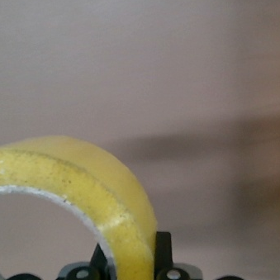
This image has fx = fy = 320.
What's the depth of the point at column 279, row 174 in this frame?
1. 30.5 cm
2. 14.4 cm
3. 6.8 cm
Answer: 1
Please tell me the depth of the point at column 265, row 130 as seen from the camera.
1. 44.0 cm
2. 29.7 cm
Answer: 2
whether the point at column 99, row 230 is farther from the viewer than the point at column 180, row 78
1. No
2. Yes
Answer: 1
